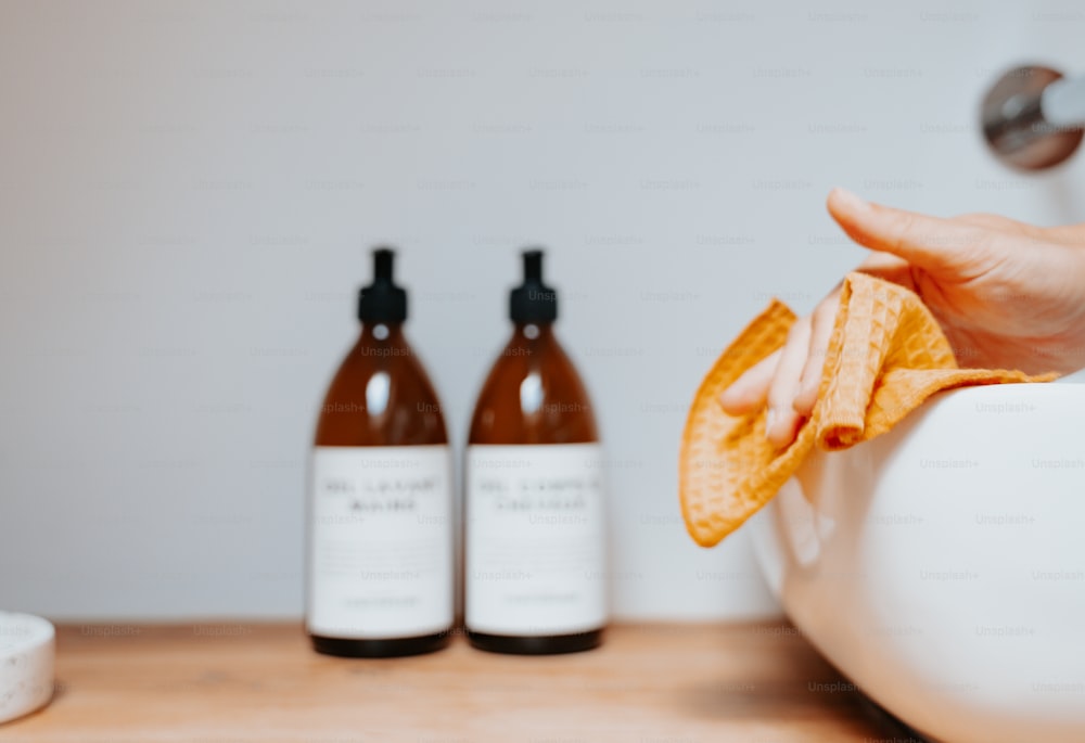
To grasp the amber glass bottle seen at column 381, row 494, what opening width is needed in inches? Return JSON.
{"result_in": 2.7}

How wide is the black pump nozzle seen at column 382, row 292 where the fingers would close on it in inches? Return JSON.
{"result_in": 0.9}

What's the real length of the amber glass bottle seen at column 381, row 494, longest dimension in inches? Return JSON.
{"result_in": 7.7}

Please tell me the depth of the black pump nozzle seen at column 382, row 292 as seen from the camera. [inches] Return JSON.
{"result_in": 27.8}

